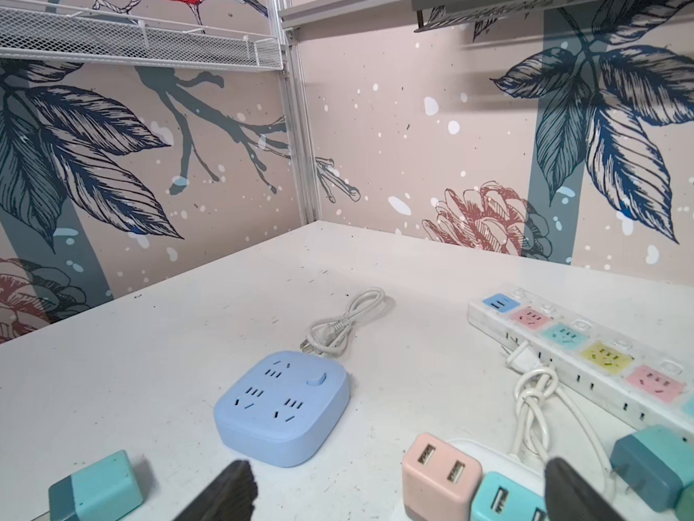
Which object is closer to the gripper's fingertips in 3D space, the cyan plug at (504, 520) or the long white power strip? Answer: the cyan plug
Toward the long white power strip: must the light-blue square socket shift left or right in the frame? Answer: right
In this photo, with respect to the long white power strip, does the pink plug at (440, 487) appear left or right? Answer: left
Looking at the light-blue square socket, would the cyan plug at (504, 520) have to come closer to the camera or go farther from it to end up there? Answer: farther
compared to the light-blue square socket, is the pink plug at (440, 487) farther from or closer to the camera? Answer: closer
